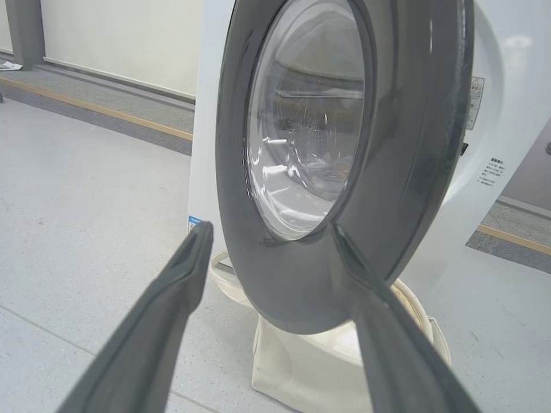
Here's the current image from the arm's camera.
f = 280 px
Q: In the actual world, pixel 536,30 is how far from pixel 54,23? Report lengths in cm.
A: 254.6 centimeters
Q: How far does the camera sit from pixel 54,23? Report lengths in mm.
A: 1789 millimeters
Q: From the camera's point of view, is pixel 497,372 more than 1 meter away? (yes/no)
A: No
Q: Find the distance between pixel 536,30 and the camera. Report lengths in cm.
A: 35.5 centimeters
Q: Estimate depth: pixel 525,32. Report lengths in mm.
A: 361 millimeters
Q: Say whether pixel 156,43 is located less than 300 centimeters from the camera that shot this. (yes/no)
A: Yes
